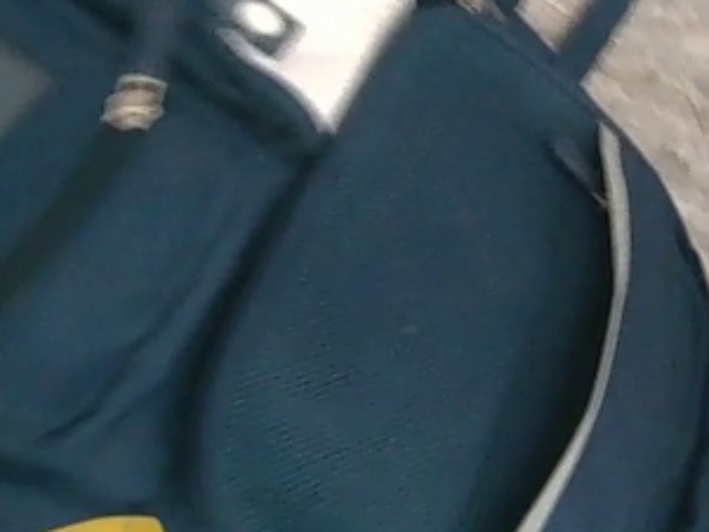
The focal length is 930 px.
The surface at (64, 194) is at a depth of 10.2 inches.
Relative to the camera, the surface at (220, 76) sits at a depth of 11.6 inches.
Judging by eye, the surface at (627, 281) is 13.8 inches from the camera.
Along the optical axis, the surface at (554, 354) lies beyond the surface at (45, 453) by 3.2 inches.
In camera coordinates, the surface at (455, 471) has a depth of 11.3 inches.
